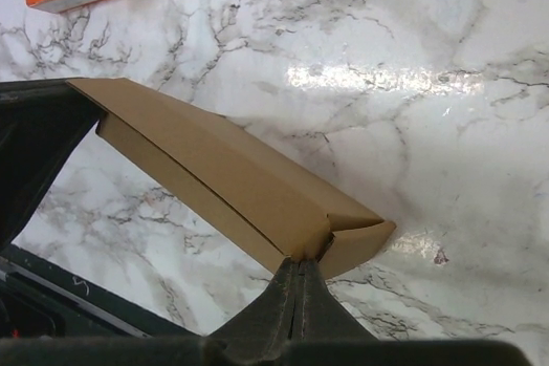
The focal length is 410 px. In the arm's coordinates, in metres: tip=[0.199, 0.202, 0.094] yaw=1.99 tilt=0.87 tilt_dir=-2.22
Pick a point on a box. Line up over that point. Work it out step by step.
Box: at (221, 171)
Spot straight below the gripper: (341, 251)
Gap right in the picture: about -0.038 m
Gap up in the picture: about 0.035 m
Picture right, in the arm's axes = (cos(yaw), sin(yaw)) = (cos(1.99), sin(1.99)) = (-0.407, 0.913)
Picture up, in the arm's axes = (-sin(yaw), cos(yaw)) = (-0.913, -0.407)
Move = gap right * picture right + gap up * picture up = -0.038 * (-0.407, 0.913) + 0.035 * (-0.913, -0.407) = (-0.016, -0.049) m
New position = tip + move = (0.199, 0.202) + (-0.016, -0.049) = (0.183, 0.153) m
Length of the move = sqrt((-0.016)^2 + (-0.049)^2) = 0.052 m
Already lined up (within 0.02 m)? 0.052 >= 0.02, so no
